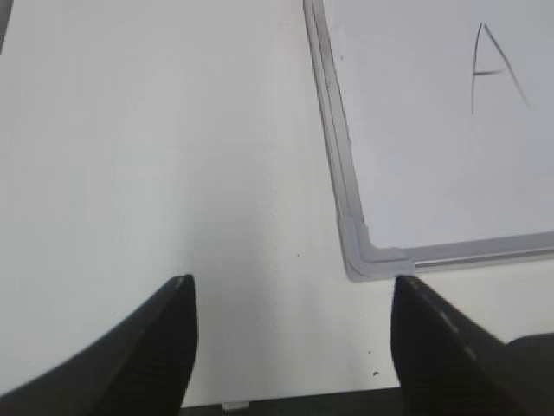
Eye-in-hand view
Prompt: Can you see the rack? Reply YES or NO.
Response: NO

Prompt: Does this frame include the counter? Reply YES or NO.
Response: YES

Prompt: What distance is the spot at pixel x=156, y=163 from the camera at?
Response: Estimated at 38.0 cm.

